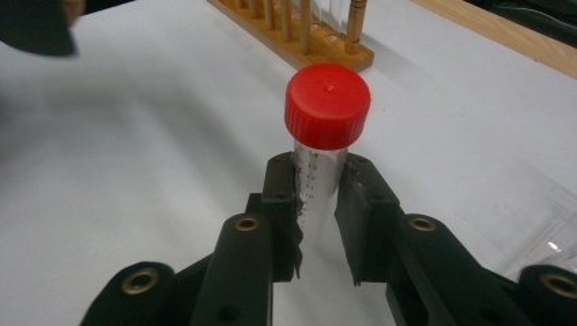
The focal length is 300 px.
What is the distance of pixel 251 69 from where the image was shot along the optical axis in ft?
1.020

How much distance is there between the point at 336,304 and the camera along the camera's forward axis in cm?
17.8

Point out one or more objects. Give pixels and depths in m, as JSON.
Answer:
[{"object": "cap", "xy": [328, 105], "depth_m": 0.056}]

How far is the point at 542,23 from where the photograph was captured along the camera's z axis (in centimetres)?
143.8

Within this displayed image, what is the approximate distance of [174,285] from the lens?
5.9cm

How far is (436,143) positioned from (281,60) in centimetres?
17.7

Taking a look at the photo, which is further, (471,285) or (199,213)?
(199,213)

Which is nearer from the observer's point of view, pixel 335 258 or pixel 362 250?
pixel 362 250

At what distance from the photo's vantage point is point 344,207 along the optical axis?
92mm

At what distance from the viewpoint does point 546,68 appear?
30.3cm

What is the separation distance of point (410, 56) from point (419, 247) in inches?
12.14

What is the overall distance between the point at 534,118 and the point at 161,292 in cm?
32.8

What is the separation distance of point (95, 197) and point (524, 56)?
435mm

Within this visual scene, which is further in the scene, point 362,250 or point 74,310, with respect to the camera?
point 74,310

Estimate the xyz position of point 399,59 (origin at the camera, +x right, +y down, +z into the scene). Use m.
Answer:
(0.120, -0.112, 0.317)

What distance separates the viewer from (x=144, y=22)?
37.0 centimetres

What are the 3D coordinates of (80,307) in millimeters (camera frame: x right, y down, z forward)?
(-127, 89, 179)

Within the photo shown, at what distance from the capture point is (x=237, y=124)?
0.872ft
